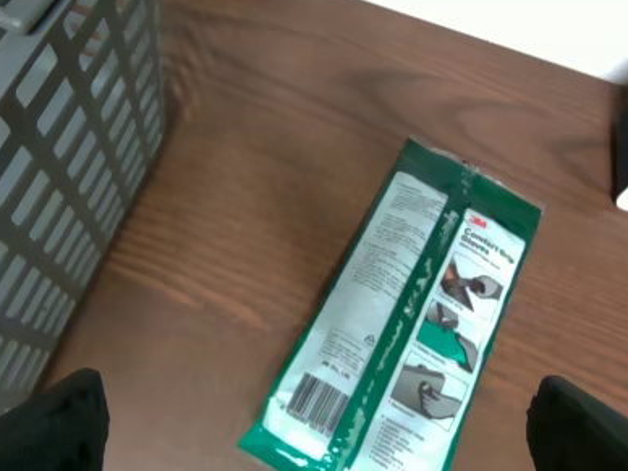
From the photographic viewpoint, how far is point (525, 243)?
0.46m

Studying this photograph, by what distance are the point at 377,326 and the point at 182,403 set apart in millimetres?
155

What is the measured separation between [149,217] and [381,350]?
21.4cm

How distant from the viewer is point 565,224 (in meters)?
0.47

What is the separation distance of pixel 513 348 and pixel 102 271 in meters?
0.34

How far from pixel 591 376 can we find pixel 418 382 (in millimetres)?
156

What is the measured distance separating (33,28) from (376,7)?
43.1 centimetres

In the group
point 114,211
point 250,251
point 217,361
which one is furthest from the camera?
point 250,251

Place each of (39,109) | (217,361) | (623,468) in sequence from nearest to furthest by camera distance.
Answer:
(623,468)
(39,109)
(217,361)

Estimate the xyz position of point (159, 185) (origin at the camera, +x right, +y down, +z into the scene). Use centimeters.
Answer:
(-13.0, -4.3, 44.4)

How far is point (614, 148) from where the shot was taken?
19.86 inches

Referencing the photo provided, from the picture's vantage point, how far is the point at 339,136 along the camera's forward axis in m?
0.48

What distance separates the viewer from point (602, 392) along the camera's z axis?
1.391ft

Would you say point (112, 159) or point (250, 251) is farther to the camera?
point (250, 251)

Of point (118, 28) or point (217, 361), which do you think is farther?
point (217, 361)

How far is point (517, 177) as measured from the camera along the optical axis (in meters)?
0.48

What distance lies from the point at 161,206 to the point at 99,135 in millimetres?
159

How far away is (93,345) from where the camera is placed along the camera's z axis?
1.305 ft

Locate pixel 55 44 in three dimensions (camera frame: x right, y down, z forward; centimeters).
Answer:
(-9.9, -7.3, 20.0)

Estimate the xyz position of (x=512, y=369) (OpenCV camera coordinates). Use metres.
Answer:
(0.160, 0.108, 0.423)

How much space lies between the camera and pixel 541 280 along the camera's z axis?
1.481ft

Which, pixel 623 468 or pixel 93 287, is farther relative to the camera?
pixel 93 287

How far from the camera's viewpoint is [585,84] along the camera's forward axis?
0.53 m
